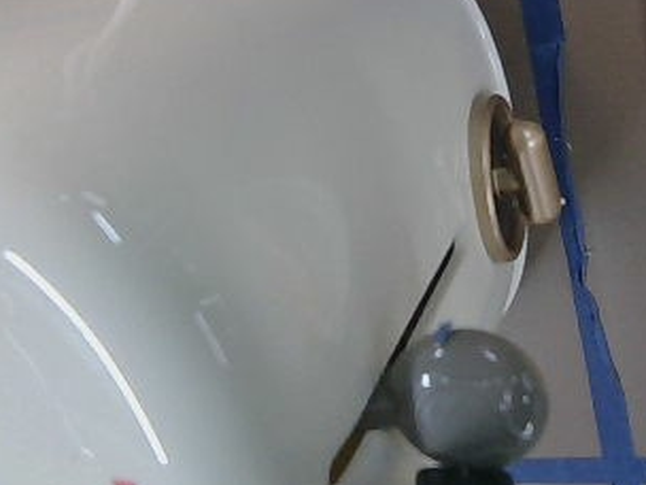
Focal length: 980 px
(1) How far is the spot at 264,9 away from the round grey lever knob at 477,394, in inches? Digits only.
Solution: 3.1
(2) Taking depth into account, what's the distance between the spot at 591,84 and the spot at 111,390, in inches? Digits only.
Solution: 6.5
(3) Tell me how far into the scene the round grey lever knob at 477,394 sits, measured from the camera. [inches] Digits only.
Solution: 5.9
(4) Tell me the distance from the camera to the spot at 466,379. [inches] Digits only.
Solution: 6.0
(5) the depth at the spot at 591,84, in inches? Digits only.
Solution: 9.9
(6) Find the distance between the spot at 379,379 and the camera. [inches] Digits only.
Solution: 6.2
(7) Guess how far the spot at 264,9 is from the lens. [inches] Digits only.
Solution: 7.0
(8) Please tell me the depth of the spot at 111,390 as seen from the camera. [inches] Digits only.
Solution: 5.2
